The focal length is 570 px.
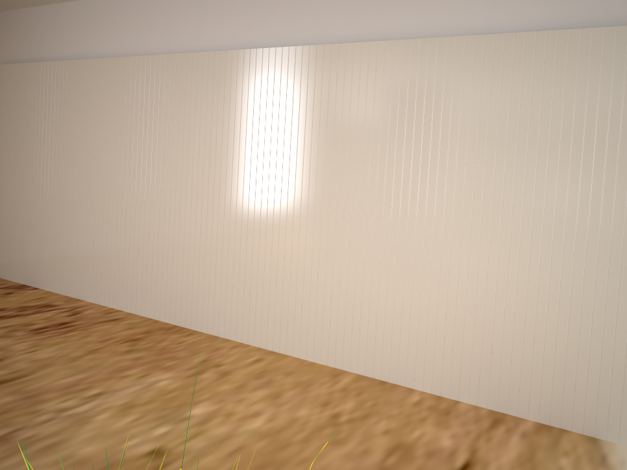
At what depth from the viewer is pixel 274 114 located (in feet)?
11.9

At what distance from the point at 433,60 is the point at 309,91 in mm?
795

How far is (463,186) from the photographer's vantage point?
3.04 metres

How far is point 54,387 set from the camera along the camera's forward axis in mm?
3043

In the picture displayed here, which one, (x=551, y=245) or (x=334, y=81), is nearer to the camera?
(x=551, y=245)

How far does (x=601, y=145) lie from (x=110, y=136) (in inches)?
135

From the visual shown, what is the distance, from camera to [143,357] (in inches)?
139

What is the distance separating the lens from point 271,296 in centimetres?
375

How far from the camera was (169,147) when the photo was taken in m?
4.12

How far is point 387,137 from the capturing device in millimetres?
3237

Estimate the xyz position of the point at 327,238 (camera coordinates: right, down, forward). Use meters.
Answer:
(0.08, 0.02, 3.50)

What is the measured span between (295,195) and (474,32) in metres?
1.41

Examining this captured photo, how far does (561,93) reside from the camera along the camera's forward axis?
9.00 ft

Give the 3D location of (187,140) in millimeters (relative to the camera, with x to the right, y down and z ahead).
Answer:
(-888, -667, 4021)

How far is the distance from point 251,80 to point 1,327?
2366 mm

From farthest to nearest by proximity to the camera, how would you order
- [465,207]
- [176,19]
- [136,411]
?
[176,19] > [465,207] > [136,411]

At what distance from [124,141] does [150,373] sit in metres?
1.90

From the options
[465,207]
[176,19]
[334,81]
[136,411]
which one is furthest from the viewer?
[176,19]

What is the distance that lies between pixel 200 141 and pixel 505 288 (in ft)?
7.33

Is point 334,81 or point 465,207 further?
point 334,81

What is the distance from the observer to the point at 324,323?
3559mm

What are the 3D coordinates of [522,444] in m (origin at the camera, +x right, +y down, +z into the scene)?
(0.96, 0.96, 2.71)

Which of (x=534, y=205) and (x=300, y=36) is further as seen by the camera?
(x=300, y=36)
